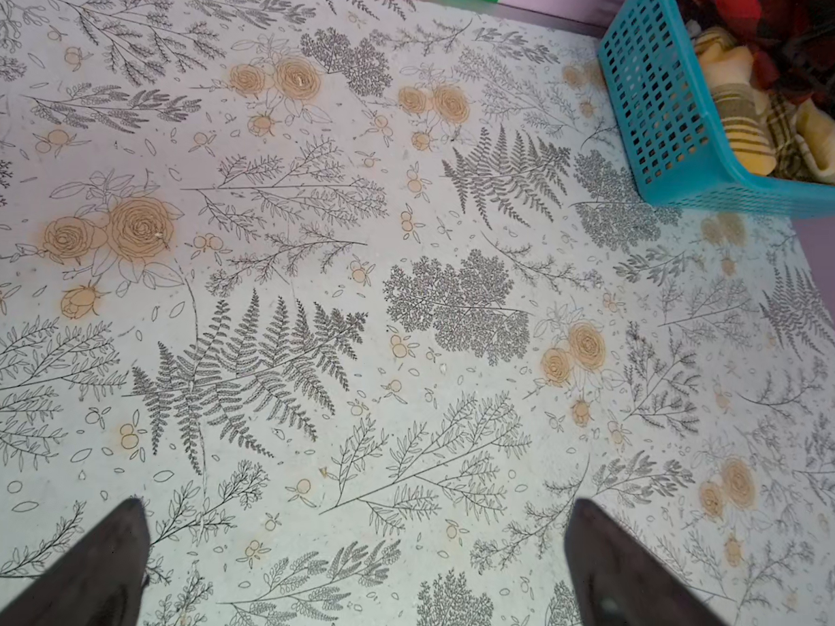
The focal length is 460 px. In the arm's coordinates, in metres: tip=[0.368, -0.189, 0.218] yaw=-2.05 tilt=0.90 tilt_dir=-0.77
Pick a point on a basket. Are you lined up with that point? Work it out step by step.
Basket: pixel (689, 172)
Where the gripper would land if it went straight down: (243, 482)
Offset right in the picture: about 0.358 m
Offset up in the picture: about 0.227 m
Picture right, in the arm's axes = (cos(yaw), sin(yaw)) = (cos(-2.05), sin(-2.05)) = (-0.461, -0.887)
Picture up, in the arm's axes = (-sin(yaw), cos(yaw)) = (0.887, -0.461)
Move = offset right * picture right + offset up * picture up = 0.358 * (-0.461, -0.887) + 0.227 * (0.887, -0.461) = (0.036, -0.422) m
Goal = tip + move = (0.368, -0.189) + (0.036, -0.422) = (0.404, -0.611) m
Distance to move = sqrt(0.036^2 + (-0.422)^2) = 0.424 m
Lined up (within 0.02 m)? 0.424 >= 0.02, so no
